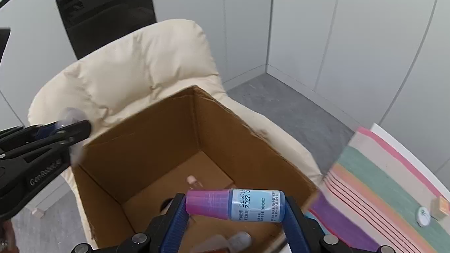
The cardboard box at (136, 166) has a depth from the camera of 0.41 m.
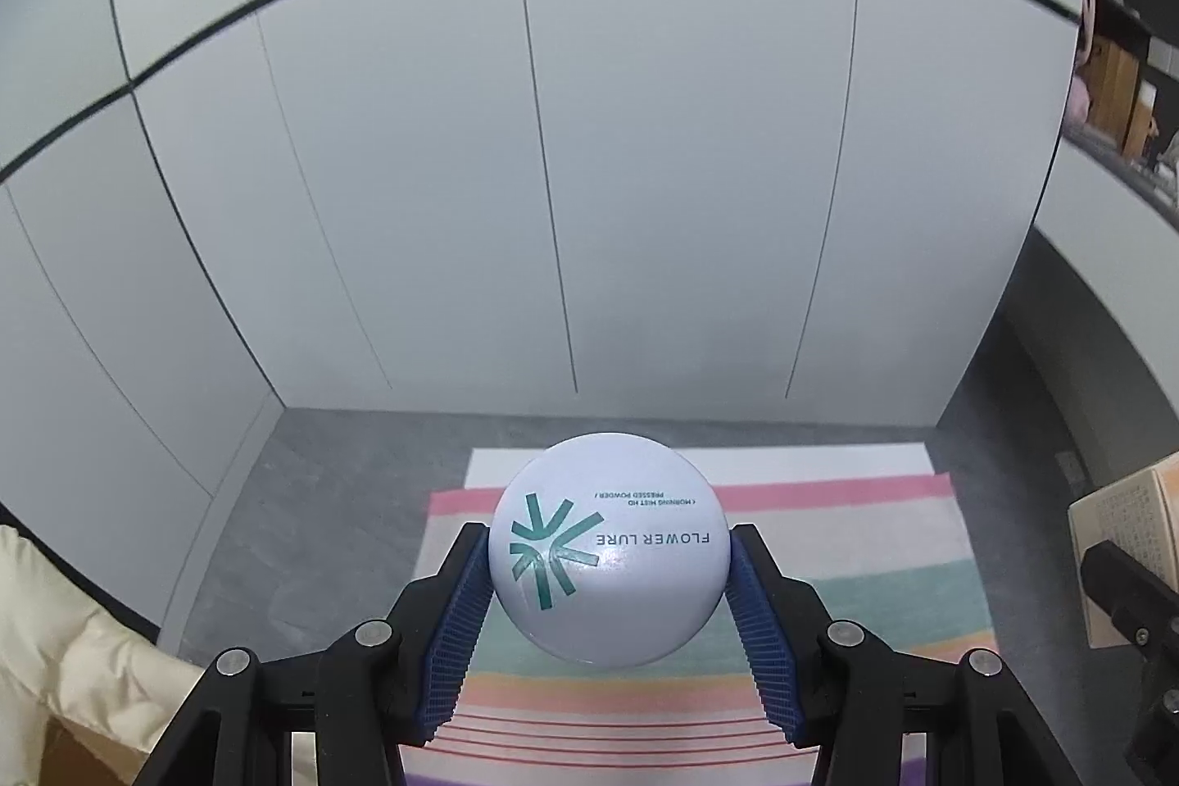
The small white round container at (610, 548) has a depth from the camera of 0.11 m.
